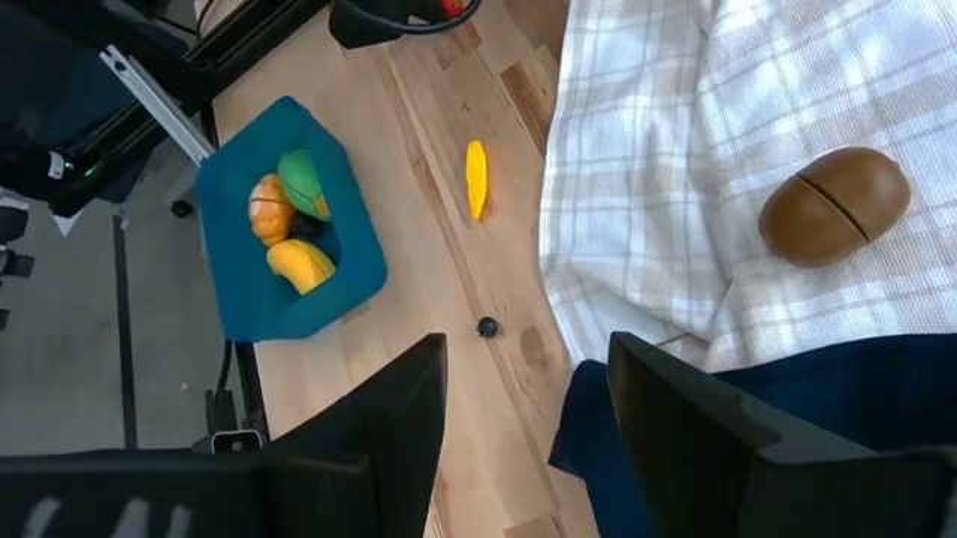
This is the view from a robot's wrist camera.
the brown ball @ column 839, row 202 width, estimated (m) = 0.047
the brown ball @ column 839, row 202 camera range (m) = 0.230
